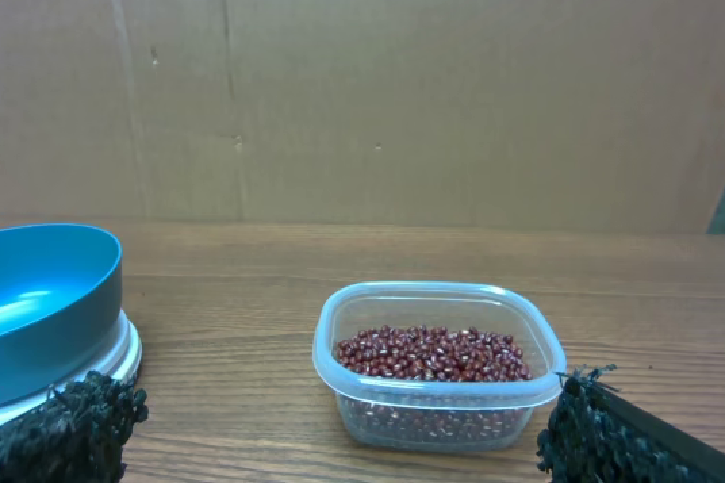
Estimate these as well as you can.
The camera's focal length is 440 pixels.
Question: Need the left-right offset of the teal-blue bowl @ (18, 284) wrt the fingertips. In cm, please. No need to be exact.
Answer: That's 28cm to the left.

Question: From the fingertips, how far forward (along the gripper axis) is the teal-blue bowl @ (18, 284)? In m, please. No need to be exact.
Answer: About 0.25m along the axis.

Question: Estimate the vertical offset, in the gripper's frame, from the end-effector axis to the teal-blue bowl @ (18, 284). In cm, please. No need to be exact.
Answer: You'd move 12cm down.

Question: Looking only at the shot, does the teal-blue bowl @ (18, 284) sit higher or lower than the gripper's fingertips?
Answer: The teal-blue bowl @ (18, 284) is higher in the shot.

